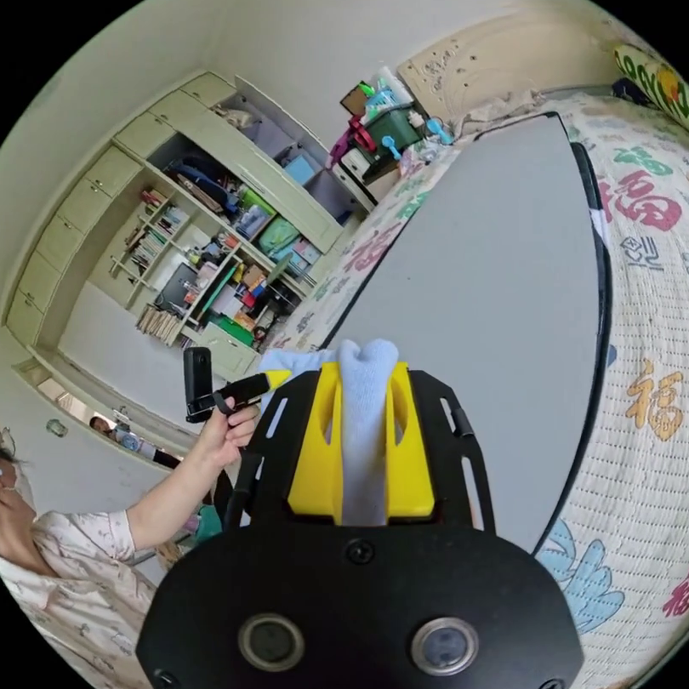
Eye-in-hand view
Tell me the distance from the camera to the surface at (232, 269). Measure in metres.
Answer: 3.65 m
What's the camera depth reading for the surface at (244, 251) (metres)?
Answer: 3.60 m
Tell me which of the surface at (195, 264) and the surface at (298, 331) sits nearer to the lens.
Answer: the surface at (298, 331)
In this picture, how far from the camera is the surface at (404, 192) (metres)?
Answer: 1.51 m
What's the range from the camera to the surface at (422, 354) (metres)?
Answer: 0.50 m
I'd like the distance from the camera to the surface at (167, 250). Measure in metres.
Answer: 3.55 m
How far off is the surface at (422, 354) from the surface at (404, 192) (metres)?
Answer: 1.52 m
